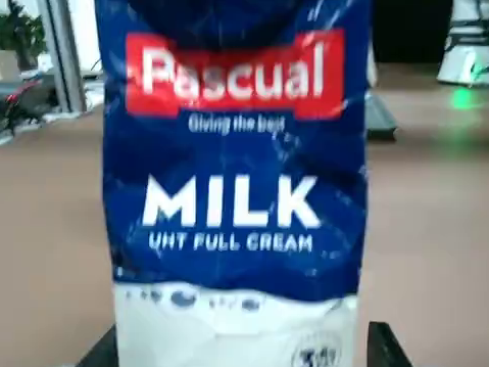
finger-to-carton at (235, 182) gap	81 millimetres
